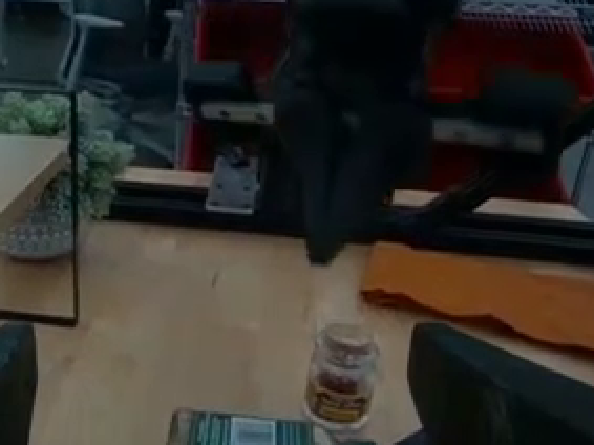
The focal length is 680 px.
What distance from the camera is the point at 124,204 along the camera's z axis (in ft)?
2.301

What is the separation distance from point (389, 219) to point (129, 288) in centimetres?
28.9

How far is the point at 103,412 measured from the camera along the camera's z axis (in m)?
0.412

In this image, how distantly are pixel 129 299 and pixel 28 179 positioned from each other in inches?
7.84

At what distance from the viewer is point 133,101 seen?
10.713 feet

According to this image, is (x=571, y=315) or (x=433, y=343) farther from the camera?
(x=571, y=315)

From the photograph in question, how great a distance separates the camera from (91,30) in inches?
127.63

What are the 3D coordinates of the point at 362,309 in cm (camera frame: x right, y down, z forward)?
(5.1, 7.3, 58.6)

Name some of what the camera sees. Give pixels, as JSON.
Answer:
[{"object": "small clear jar", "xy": [341, 372]}]

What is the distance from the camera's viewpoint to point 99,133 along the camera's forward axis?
1.892 feet

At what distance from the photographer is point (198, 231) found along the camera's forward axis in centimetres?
69.6

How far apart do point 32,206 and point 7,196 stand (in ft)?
0.696

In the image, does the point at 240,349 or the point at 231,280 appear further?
the point at 231,280

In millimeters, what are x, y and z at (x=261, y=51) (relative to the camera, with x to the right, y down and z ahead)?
(-113, -503, 2028)

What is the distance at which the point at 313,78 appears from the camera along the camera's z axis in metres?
0.339

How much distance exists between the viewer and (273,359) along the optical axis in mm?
496

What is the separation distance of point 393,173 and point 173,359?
0.228 metres
